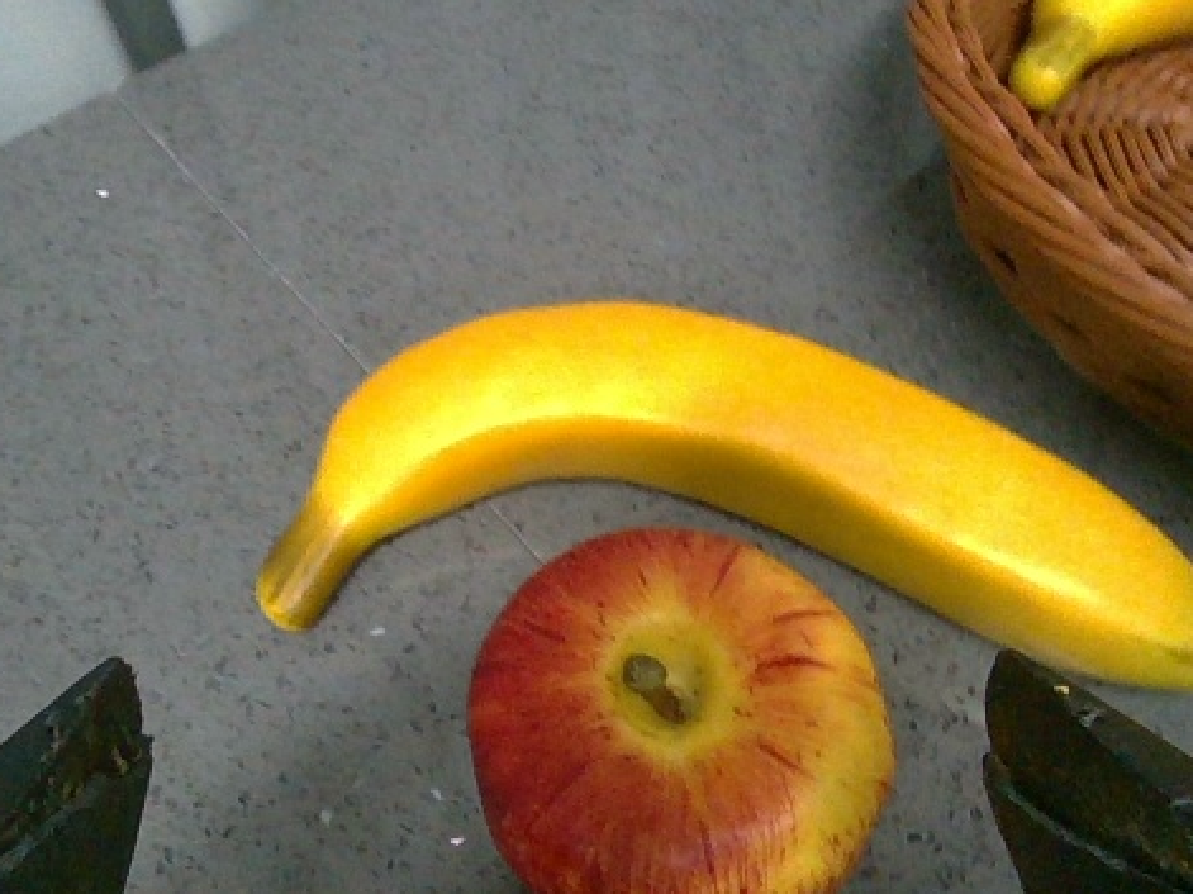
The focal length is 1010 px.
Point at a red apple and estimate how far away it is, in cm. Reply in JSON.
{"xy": [680, 743], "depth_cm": 14.9}
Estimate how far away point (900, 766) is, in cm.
20.2
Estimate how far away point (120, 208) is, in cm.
33.2
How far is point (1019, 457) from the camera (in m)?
0.198
